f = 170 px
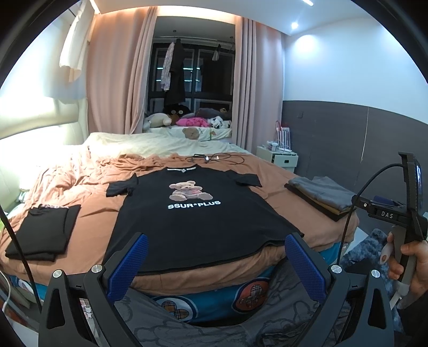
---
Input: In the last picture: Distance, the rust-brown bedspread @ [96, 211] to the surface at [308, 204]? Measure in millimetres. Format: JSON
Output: {"result_mm": 863}
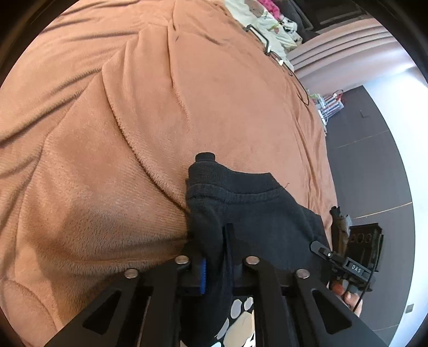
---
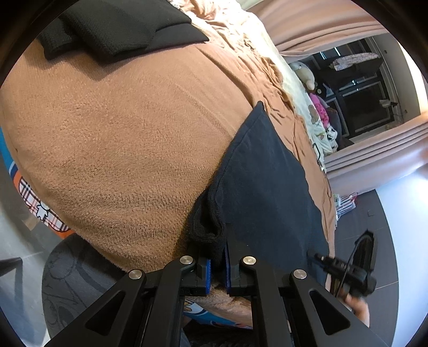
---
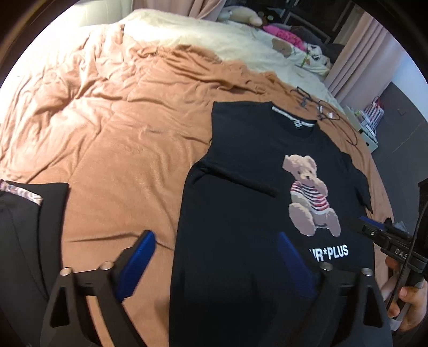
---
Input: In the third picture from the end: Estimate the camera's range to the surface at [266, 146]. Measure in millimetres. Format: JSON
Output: {"result_mm": 206}
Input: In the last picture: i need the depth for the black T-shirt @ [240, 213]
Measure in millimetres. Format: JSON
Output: {"result_mm": 258}
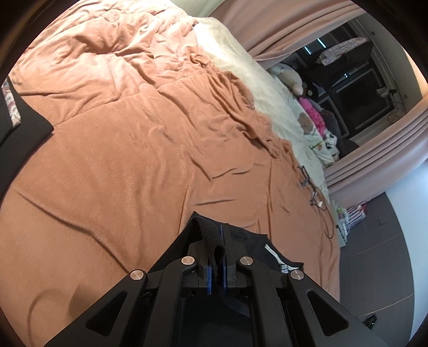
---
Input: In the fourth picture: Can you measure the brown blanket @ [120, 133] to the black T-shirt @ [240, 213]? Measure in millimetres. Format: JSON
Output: {"result_mm": 278}
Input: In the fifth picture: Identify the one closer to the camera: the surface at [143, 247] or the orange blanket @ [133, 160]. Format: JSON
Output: {"result": "surface at [143, 247]"}
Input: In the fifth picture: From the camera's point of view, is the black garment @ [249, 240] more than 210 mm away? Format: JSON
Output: {"result": true}
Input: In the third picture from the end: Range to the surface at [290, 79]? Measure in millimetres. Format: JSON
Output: {"result_mm": 823}
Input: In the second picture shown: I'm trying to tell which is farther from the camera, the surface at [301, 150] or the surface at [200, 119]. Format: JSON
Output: {"result": "surface at [301, 150]"}
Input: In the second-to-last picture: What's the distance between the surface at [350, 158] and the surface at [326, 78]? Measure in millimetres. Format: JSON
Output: {"result_mm": 1150}
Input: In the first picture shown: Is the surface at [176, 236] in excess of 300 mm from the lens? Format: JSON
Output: {"result": true}
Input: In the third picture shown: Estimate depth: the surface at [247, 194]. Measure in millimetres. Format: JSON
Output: {"result_mm": 159}
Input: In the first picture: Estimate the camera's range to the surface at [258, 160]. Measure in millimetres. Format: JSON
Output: {"result_mm": 1136}
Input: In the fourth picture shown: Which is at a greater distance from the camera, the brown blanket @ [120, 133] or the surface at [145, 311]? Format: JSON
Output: {"result": "brown blanket @ [120, 133]"}
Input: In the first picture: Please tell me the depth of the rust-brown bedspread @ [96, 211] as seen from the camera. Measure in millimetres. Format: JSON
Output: {"result_mm": 491}
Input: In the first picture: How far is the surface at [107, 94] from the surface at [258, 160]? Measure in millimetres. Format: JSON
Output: {"result_mm": 1732}
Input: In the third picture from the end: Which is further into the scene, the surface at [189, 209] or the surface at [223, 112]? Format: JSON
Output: {"result": "surface at [223, 112]"}
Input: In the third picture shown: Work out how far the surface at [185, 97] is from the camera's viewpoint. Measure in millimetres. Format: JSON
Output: {"result_mm": 140}
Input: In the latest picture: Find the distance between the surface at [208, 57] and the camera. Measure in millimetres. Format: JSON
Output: {"result_mm": 526}
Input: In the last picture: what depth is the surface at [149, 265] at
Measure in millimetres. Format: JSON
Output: {"result_mm": 160}
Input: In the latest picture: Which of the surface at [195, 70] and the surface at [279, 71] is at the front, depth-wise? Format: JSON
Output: {"result": "surface at [195, 70]"}
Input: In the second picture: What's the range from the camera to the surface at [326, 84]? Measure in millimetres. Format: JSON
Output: {"result_mm": 1053}
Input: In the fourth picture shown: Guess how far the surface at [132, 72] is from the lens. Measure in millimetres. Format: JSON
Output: {"result_mm": 366}
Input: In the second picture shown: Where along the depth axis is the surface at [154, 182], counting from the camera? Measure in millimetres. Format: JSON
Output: {"result_mm": 100}
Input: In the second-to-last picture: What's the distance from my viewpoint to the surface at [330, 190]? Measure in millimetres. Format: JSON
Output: {"result_mm": 358}
